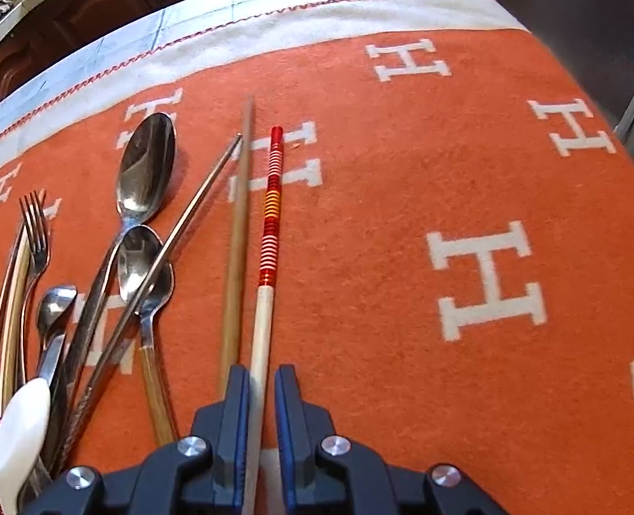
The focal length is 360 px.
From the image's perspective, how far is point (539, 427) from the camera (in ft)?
0.339

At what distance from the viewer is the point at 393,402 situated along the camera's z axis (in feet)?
0.386

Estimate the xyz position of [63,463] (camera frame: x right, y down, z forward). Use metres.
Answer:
(-0.114, 0.095, 0.115)

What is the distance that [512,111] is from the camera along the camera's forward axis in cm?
17.0

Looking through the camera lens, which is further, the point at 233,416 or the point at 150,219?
the point at 150,219

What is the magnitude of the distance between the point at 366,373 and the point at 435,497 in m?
0.064

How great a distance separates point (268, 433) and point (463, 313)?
85mm

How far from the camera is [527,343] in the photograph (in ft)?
0.388

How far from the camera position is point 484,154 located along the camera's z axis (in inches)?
6.25

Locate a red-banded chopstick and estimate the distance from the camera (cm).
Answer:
[268, 289], 14.1 cm

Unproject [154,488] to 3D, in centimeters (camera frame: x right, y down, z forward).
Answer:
(-3.1, 4.7, 5.7)

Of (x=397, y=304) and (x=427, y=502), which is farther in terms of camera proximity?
(x=397, y=304)

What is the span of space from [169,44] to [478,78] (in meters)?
0.254

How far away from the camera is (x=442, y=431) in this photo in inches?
4.34

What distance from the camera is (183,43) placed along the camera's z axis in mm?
261

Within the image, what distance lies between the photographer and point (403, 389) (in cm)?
11.9

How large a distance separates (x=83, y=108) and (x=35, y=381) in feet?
0.801

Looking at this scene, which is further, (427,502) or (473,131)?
(473,131)
